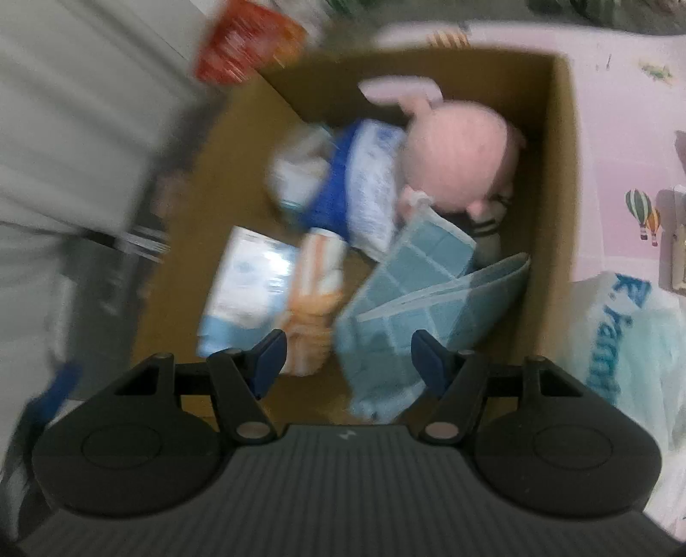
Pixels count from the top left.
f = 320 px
point <603, 199> depth value ... 212 millimetres.
point <612, 211> distance from lens ... 206 millimetres.
farther of point <584, 118> and point <412, 500> ... Point <584, 118>.
point <431, 517> distance to camera ... 37 millimetres.
